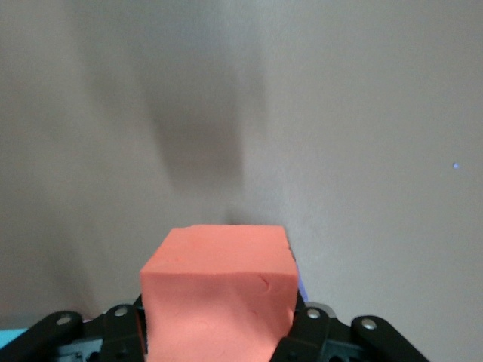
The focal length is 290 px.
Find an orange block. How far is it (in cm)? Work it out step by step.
Location: (219, 283)
Edges: (143, 293), (296, 293)
Apparent size = 296 − 143 = 153 px
Physical size ≈ 6.1 cm
Distance = focal length × physical size / apparent size = 290 × 6.1 / 153 = 11.6 cm
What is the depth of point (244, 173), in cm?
27.2
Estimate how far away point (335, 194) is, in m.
0.279
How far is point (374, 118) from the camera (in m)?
0.259
